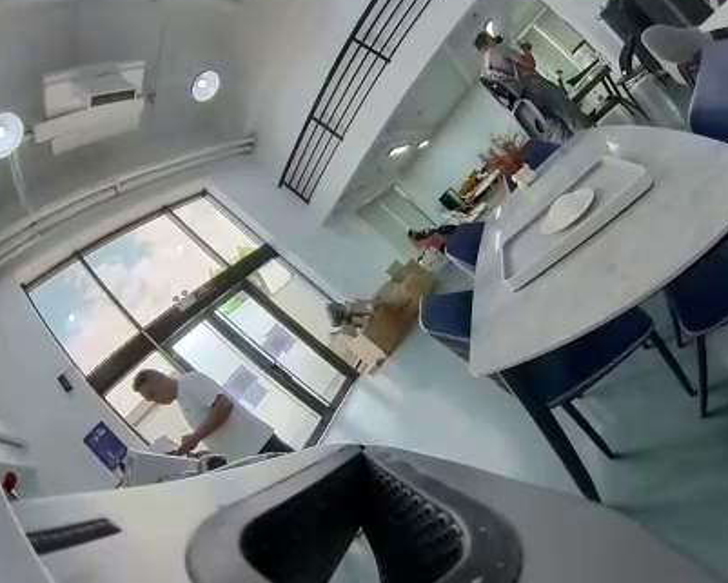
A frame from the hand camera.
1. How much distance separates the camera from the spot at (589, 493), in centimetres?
Around 54.4 cm.
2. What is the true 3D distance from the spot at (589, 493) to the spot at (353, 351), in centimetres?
Around 369.4 cm.
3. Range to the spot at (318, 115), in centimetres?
Around 450.3 cm.
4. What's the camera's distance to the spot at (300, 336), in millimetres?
Around 4346 mm.
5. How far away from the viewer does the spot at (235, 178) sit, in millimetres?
Around 5014 mm.
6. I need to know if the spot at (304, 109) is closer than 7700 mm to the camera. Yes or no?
Yes.
